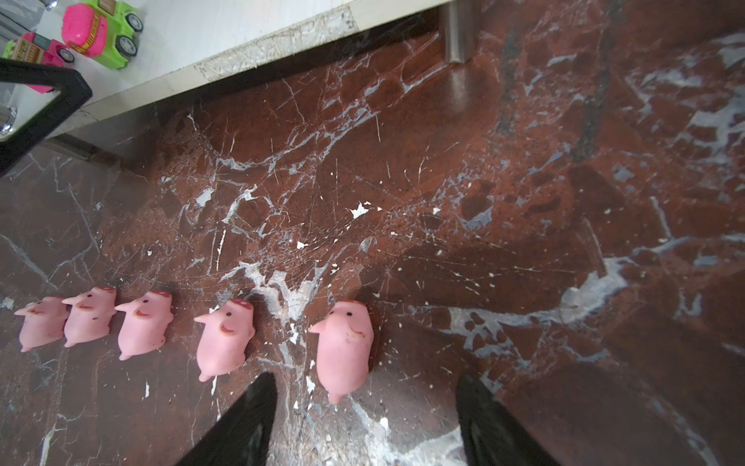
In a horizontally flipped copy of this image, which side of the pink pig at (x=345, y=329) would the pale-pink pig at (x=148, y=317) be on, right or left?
Right
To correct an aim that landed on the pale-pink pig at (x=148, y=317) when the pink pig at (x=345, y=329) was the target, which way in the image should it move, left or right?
Right
